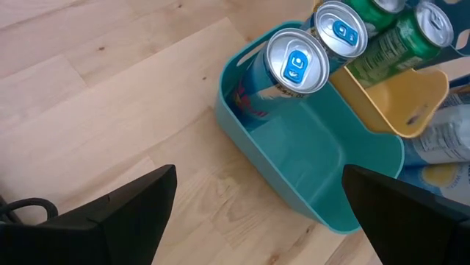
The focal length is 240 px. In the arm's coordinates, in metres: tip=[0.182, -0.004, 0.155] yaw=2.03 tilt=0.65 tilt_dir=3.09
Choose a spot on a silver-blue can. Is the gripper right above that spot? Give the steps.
Silver-blue can: at (286, 73)
Going straight down, the gripper lands at: (192, 182)
Error right in the picture ≈ 0.042 m
Error up in the picture ≈ 0.075 m
Picture right, in the arm's axes = (cos(yaw), sin(yaw)) = (cos(2.03), sin(2.03)) = (-0.443, 0.896)
Picture up, in the arm's axes = (-sin(yaw), cos(yaw)) = (-0.896, -0.443)
Move = error right · picture right + error up · picture up = 0.042 · (-0.443, 0.896) + 0.075 · (-0.896, -0.443) = (-0.086, 0.004) m
New position = tip + move = (0.182, -0.004) + (-0.086, 0.004) = (0.096, 0.000) m
Length of the move = √((-0.086)² + 0.004²) = 0.086 m
Lined up (within 0.02 m)? 0.086 ≥ 0.02, so no
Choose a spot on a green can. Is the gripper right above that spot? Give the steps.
Green can: at (377, 11)
Going straight down, the gripper lands at: (192, 182)
Error right in the picture ≈ 0.162 m
Error up in the picture ≈ 0.172 m
Picture right, in the arm's axes = (cos(yaw), sin(yaw)) = (cos(2.03), sin(2.03)) = (-0.443, 0.896)
Picture up, in the arm's axes = (-sin(yaw), cos(yaw)) = (-0.896, -0.443)
Move = error right · picture right + error up · picture up = 0.162 · (-0.443, 0.896) + 0.172 · (-0.896, -0.443) = (-0.226, 0.069) m
New position = tip + move = (0.182, -0.004) + (-0.226, 0.069) = (-0.044, 0.065) m
Length of the move = √((-0.226)² + 0.069²) = 0.236 m
Lined up (within 0.02 m)? 0.236 ≥ 0.02, so no
